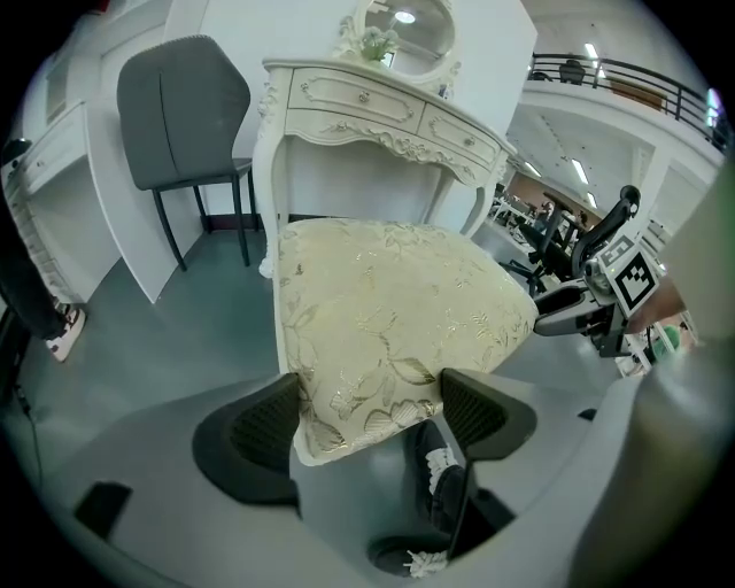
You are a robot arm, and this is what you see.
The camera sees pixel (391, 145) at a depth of 45.6 cm.
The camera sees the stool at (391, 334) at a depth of 9.8 cm.
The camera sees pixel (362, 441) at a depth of 6.6 cm.
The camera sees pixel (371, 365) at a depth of 8.5 cm.
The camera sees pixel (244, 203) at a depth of 74.6 cm.
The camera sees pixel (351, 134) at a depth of 40.4 cm.
